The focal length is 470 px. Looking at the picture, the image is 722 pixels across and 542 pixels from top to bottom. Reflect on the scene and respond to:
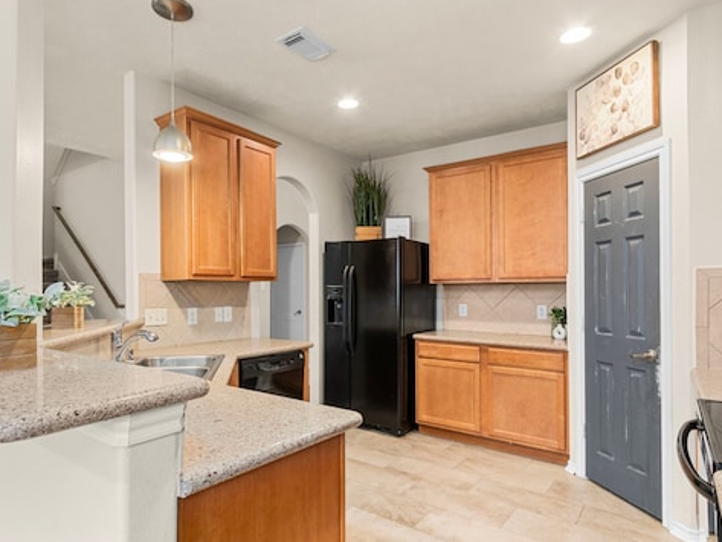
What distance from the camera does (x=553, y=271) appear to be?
3.75 meters

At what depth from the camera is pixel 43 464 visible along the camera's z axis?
36.7 inches

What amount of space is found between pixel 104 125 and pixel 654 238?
13.6ft

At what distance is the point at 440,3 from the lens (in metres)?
2.40

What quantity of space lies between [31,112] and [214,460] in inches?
53.6

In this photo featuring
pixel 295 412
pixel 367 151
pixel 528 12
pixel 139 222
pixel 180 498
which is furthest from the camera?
pixel 367 151

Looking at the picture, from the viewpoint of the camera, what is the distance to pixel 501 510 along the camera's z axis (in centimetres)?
274

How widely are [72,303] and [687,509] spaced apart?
325 centimetres

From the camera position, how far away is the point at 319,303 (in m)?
4.49

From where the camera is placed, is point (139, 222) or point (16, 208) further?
point (139, 222)

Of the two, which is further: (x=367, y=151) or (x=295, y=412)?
(x=367, y=151)

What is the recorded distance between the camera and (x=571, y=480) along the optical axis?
3.22m

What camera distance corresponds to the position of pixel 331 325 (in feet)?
14.3

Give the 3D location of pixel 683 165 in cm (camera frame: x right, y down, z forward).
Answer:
(161, -53, 254)

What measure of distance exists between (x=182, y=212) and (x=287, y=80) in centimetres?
114

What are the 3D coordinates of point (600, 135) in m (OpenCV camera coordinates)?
(1.47, -0.84, 3.09)

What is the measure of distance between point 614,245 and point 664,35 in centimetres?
114

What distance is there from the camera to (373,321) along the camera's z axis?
164 inches

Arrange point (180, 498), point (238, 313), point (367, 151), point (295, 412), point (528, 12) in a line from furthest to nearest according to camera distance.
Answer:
point (367, 151)
point (238, 313)
point (528, 12)
point (295, 412)
point (180, 498)

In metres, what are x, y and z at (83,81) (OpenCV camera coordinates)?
(-1.88, -1.28, 3.04)

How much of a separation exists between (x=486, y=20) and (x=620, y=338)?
1.97 m

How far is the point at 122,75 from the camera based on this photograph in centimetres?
298

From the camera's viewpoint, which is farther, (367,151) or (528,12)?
(367,151)
